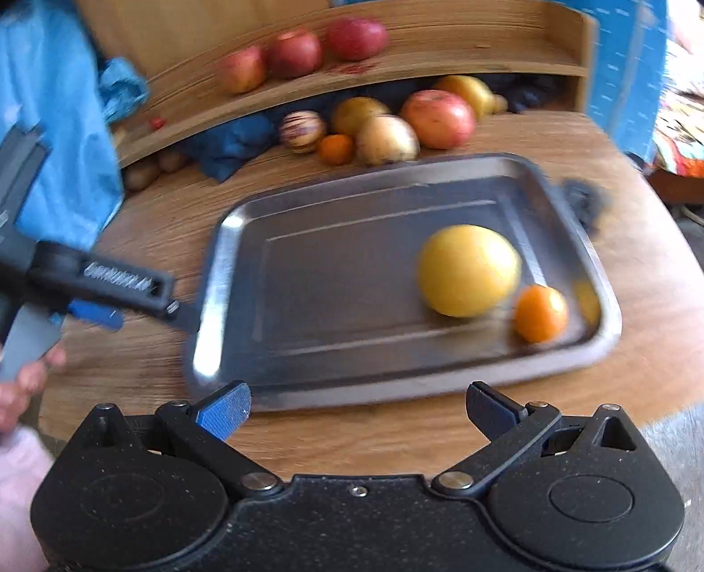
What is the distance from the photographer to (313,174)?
0.333 meters

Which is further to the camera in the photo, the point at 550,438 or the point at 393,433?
the point at 393,433

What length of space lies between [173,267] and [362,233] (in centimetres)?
19.9

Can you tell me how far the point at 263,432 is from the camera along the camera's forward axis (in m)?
0.195

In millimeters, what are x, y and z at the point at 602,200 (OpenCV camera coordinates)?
(225, -81, 229)

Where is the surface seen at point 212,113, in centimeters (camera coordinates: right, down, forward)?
(-17.7, -22.1, 35.5)

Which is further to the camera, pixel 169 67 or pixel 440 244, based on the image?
pixel 169 67

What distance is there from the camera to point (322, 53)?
341 mm

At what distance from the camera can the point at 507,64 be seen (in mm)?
280

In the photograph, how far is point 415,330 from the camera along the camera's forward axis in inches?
8.29

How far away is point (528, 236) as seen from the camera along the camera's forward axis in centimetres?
22.8

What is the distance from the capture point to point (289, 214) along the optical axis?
0.304 meters

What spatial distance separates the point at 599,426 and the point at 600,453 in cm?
1.6

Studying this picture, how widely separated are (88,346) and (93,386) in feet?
0.191

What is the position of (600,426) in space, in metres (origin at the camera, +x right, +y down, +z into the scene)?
(0.067, 0.037, 0.065)

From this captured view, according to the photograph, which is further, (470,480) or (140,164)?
(140,164)

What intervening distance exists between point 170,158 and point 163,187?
0.043 metres

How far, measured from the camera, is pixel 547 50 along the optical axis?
287mm

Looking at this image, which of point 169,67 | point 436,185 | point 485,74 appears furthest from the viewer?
point 169,67

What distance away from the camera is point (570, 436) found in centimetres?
7.0

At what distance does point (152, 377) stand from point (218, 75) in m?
0.362

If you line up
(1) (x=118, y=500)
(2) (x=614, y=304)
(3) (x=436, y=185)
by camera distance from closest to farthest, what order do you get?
(1) (x=118, y=500) → (2) (x=614, y=304) → (3) (x=436, y=185)

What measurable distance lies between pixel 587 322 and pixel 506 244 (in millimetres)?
77
